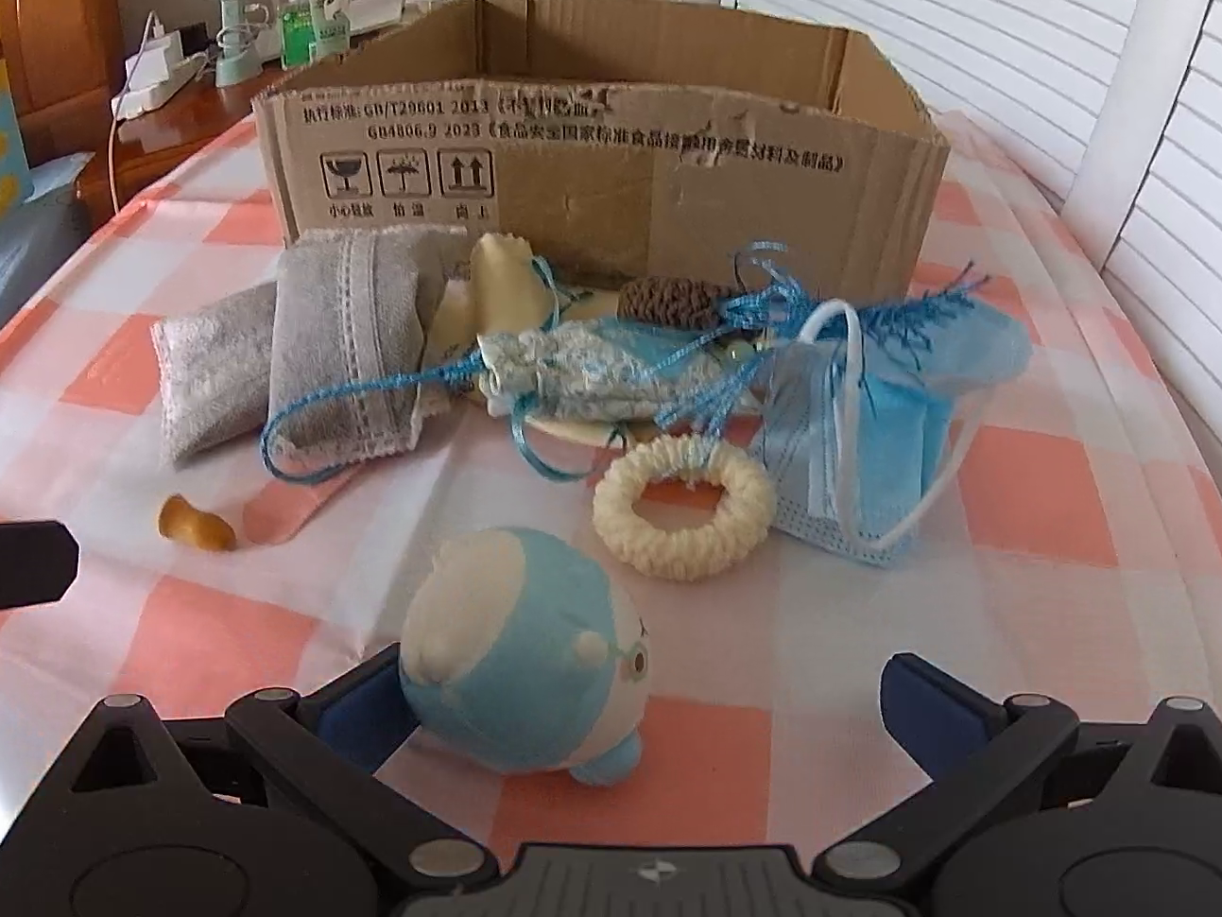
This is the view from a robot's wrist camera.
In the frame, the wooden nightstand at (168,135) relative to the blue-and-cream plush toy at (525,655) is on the left.
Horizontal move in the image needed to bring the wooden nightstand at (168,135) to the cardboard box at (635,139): right.
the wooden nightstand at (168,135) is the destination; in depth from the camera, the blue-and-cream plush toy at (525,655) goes farther
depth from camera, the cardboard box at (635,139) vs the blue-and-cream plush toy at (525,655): farther
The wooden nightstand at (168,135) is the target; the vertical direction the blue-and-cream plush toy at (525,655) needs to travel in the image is up.
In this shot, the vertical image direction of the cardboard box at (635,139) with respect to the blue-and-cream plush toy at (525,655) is up.
